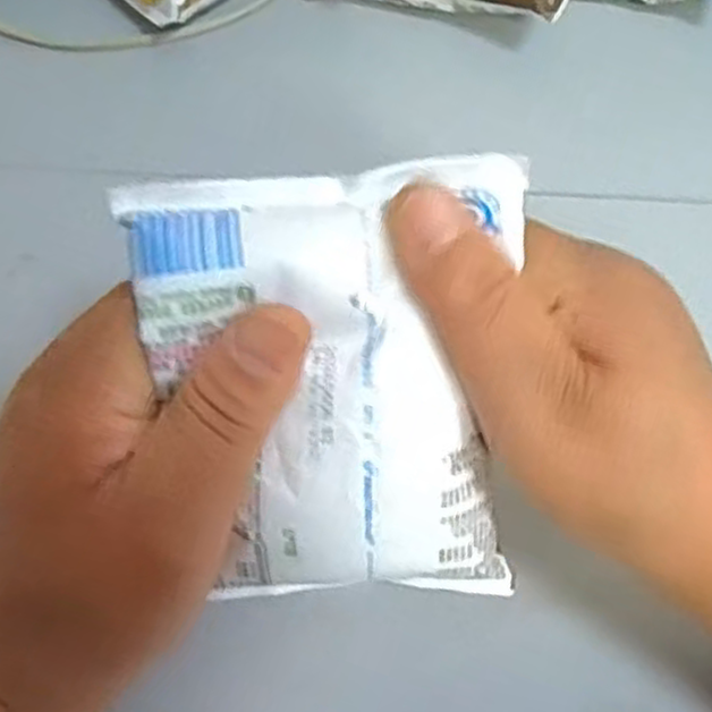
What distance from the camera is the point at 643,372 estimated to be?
192mm

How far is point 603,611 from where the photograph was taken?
0.833 ft

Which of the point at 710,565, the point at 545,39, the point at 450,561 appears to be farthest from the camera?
the point at 545,39

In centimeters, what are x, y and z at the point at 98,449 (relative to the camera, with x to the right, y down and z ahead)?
(-5.9, 2.2, 20.0)

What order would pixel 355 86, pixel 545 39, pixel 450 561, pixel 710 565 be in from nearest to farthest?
pixel 710 565 < pixel 450 561 < pixel 545 39 < pixel 355 86

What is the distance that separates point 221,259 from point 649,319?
10.4 cm

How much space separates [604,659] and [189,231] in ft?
0.573

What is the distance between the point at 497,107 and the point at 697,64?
0.315 feet

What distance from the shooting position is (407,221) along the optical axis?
0.197 meters

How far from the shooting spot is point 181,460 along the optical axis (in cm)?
19.8

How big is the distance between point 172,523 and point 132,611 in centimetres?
2.7

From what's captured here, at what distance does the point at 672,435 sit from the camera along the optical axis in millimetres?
190

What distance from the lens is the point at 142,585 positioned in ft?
0.657

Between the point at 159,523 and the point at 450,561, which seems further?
the point at 450,561

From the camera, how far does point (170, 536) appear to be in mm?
198

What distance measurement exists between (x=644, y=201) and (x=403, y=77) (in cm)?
14.6

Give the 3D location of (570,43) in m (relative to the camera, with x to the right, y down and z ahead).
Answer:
(0.103, -0.148, 0.399)

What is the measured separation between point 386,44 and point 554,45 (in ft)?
0.275

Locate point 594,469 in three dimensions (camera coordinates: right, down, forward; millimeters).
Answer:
(57, 27, 193)

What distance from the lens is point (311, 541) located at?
222mm

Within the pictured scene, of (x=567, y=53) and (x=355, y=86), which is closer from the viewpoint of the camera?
(x=567, y=53)

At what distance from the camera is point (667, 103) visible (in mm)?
386

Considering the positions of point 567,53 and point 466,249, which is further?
point 567,53
